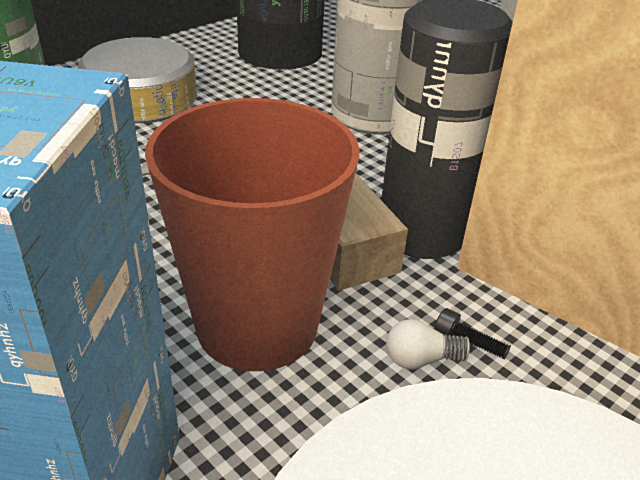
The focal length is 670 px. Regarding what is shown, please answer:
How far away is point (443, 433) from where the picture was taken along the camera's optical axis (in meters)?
0.277

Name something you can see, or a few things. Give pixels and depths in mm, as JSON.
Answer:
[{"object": "bolt", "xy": [475, 338], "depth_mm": 322}]

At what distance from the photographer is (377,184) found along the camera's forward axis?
1.447 ft

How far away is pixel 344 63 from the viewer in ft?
1.538

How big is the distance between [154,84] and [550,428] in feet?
1.130

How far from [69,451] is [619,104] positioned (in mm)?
244

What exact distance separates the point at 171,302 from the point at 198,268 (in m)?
0.083

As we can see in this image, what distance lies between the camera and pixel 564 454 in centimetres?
27.2

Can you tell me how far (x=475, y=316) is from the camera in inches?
13.67

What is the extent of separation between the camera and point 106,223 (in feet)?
0.581

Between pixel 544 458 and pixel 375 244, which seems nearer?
pixel 544 458

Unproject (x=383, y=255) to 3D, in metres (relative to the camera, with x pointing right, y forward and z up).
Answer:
(0.034, 0.355, -0.008)

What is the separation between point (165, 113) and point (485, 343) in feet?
0.965

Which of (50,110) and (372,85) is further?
(372,85)

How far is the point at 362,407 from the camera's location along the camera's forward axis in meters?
0.281

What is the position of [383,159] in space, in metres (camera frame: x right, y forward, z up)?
(0.044, 0.466, 0.056)

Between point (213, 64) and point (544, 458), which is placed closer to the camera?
point (544, 458)

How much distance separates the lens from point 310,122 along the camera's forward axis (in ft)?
0.986
